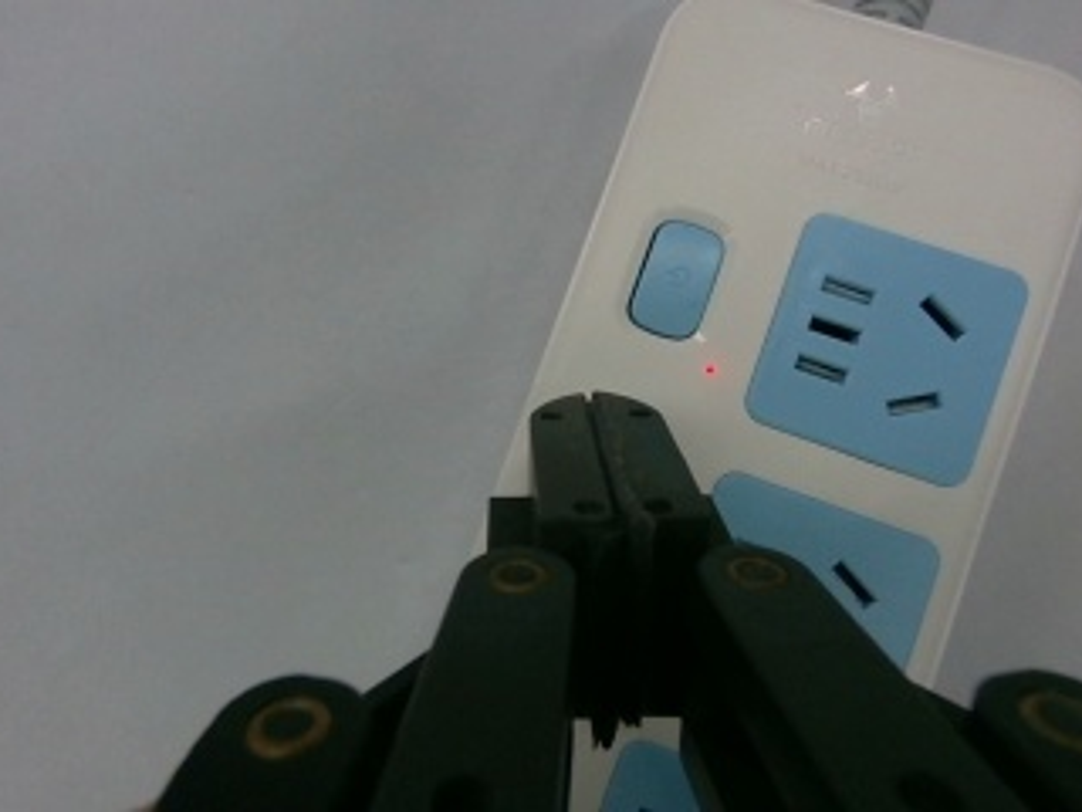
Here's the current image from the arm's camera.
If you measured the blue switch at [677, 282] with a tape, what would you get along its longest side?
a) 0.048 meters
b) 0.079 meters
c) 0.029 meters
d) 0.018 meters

d) 0.018 meters

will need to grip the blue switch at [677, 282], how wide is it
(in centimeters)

1.2 centimeters

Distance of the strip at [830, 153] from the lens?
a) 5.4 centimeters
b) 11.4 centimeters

b) 11.4 centimeters

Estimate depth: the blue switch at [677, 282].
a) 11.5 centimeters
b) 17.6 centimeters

a) 11.5 centimeters

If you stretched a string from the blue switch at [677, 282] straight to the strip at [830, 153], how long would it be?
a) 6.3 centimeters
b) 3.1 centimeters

b) 3.1 centimeters

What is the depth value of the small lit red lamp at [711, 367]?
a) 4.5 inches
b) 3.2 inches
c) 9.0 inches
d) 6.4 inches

a) 4.5 inches

